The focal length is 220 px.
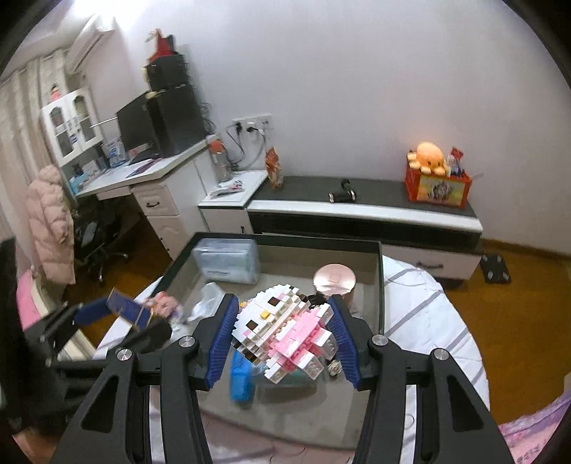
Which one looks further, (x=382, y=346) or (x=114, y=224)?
(x=114, y=224)

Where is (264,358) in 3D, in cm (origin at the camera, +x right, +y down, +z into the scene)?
(-0.8, 5.6, 10.0)

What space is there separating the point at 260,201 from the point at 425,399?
1.107 metres

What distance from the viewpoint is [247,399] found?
0.183 m

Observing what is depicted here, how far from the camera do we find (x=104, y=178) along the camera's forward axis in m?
1.329

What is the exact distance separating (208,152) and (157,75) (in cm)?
58.2

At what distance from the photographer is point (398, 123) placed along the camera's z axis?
34.57 inches

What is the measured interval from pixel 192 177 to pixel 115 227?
103.2 cm

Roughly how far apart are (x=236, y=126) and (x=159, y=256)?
3.819 ft

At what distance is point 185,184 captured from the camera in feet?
3.456

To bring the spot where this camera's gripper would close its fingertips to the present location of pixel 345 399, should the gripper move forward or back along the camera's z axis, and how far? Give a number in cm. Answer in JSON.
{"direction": "forward", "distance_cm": 4.6}

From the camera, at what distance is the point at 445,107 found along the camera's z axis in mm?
705

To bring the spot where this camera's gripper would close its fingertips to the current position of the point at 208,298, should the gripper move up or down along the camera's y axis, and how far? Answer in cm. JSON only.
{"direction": "down", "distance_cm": 2.7}

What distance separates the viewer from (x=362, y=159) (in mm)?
1081

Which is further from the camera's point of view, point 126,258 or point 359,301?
point 126,258

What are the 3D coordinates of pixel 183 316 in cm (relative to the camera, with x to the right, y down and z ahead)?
(-14.1, 10.3, 28.3)

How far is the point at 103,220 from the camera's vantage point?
1382 mm

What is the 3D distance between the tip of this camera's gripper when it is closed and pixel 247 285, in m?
0.189

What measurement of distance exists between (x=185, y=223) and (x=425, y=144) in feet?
4.141

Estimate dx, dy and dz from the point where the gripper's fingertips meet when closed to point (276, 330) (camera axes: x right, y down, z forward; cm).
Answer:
(-0.3, 0.4, -2.9)

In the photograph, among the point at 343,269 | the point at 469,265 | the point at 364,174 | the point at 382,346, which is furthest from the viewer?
the point at 364,174

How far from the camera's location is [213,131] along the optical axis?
122.2cm

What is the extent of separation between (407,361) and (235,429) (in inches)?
8.07

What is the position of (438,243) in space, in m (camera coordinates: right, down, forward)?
(0.727, -0.005, 0.829)

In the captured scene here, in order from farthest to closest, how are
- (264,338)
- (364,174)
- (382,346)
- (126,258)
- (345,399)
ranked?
1. (126,258)
2. (364,174)
3. (345,399)
4. (264,338)
5. (382,346)

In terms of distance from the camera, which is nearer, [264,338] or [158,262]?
[264,338]

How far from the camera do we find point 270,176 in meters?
1.142
